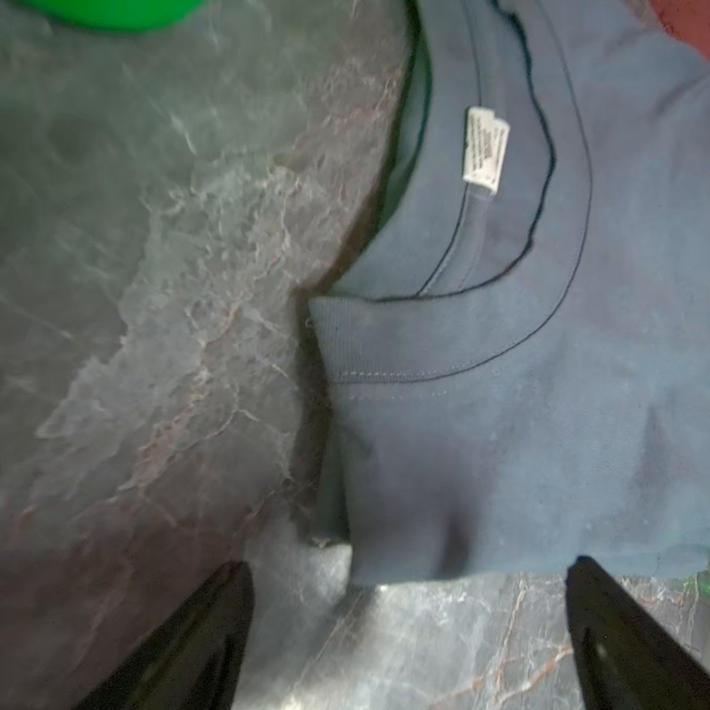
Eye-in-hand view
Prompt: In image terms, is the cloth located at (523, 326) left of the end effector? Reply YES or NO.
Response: NO

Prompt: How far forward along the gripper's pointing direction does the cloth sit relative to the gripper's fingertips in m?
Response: 0.066 m

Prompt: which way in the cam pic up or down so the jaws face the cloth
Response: up

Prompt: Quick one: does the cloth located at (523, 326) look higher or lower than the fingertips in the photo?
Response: higher

